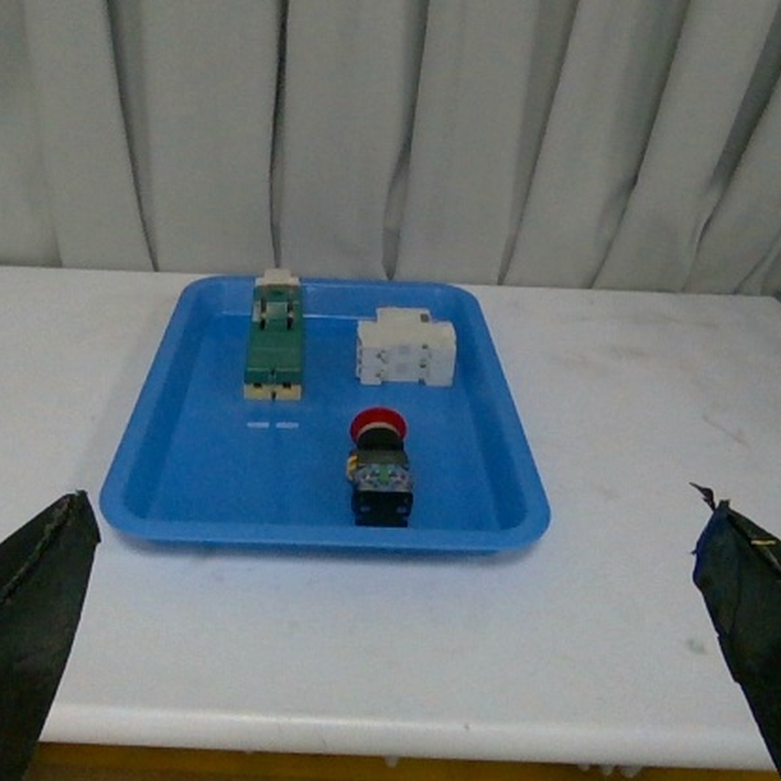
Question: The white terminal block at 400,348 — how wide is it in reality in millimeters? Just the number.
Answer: 75

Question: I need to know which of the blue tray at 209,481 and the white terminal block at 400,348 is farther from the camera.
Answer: white terminal block

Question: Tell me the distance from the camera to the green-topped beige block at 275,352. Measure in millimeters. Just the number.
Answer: 577

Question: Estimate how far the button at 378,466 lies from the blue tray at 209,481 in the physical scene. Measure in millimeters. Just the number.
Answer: 114

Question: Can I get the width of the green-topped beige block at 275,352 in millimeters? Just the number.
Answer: 43

